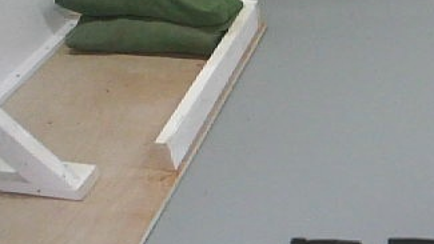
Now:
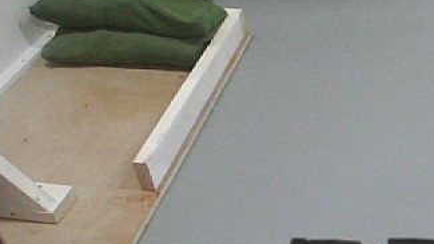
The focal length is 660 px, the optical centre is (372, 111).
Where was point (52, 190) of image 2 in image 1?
[77, 168]
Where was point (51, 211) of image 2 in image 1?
[76, 188]
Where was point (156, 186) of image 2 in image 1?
[176, 166]
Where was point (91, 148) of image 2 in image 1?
[113, 131]
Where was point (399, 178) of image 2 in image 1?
[410, 161]
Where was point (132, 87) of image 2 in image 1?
[152, 74]
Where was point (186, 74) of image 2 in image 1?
[203, 61]
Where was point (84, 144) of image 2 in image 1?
[107, 127]
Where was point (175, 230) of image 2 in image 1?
[194, 207]
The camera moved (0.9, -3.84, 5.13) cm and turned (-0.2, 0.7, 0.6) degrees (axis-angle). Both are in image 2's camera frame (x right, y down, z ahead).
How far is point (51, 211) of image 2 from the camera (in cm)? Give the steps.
Same point in image 1: (76, 188)
Lens distortion: small
Corrected for the turn = (76, 188) rotated by (0.2, -0.7, -0.6) degrees = (67, 189)
Shift in y = 189 - 211 = -22 px
Pixels from centre = 189 - 111 = 78 px
Depth = (focal length * move down - pixels from centre * move ahead) / shift = (660 * (-3.84) - 78 * 5.13) / (-22) = (-2534.4 - 400.14) / (-22) = -2934.54 / (-22) = 133.4 cm
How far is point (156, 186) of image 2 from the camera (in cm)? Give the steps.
Same point in image 1: (176, 166)
Lens distortion: small
Corrected for the turn = (176, 166) rotated by (0.2, -0.7, -0.6) degrees = (168, 166)
Shift in y = 166 - 186 = -20 px
Pixels from centre = 166 - 111 = 55 px
Depth = (focal length * move down - pixels from centre * move ahead) / shift = (660 * (-3.84) - 55 * 5.13) / (-20) = (-2534.4 - 282.15) / (-20) = -2816.55 / (-20) = 140.8 cm
